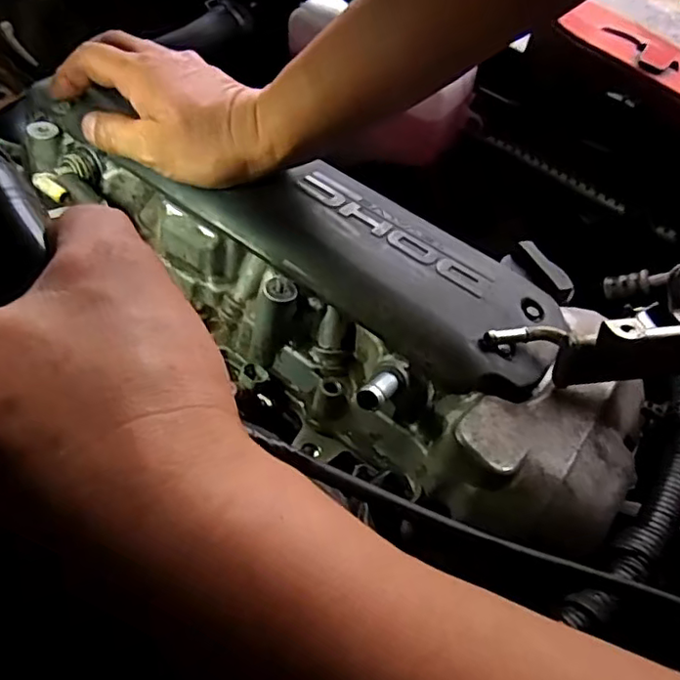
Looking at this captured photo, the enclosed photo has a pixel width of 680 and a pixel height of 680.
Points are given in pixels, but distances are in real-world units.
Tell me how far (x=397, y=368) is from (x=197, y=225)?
0.154 metres

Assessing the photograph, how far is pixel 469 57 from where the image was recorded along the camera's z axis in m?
0.329

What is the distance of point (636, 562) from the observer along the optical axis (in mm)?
287

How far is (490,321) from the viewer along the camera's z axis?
1.139 ft

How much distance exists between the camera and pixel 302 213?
38.4 cm

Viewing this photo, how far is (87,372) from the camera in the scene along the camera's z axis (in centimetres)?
13.1

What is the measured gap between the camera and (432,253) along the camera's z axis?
14.98 inches

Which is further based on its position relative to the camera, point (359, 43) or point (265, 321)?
point (265, 321)

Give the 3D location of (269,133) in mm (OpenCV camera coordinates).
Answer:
(-41, -119, 349)

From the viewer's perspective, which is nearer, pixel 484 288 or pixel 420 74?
pixel 420 74

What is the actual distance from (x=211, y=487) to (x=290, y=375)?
10.16 inches

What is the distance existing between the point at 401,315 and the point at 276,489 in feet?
0.756

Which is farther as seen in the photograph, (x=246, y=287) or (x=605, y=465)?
(x=246, y=287)

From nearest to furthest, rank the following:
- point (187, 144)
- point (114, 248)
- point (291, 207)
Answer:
point (114, 248) → point (187, 144) → point (291, 207)

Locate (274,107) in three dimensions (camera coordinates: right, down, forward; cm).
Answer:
(-3.7, -13.2, 34.5)

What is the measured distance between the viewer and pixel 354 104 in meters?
0.339

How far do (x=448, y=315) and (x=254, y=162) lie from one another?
5.70 inches

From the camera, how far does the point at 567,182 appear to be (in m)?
0.590

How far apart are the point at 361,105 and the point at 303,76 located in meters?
0.035

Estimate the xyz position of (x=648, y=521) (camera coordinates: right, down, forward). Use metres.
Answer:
(0.154, 0.091, 0.304)

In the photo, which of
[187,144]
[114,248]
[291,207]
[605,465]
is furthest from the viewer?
[291,207]

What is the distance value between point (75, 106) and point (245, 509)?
37.9 cm

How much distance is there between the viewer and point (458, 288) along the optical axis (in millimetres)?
363
